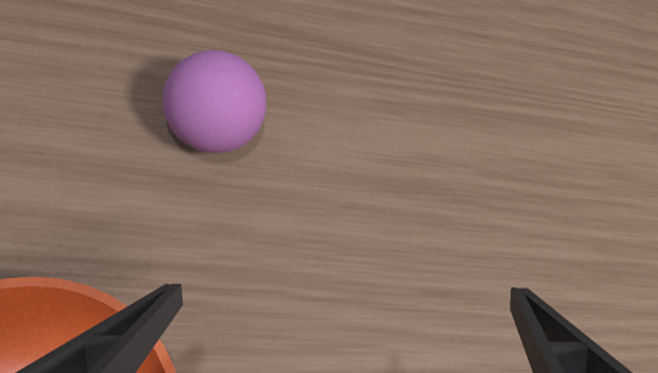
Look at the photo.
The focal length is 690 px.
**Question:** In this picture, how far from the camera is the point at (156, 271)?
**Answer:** 25.8 cm

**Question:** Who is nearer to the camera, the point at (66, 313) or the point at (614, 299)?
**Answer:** The point at (66, 313)

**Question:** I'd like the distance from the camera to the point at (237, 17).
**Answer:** 31.9 cm

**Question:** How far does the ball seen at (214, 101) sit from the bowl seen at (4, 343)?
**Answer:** 10.7 cm

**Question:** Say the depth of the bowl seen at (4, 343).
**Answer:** 22.6 cm

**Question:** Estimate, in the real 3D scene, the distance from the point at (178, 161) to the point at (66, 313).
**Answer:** 7.8 cm

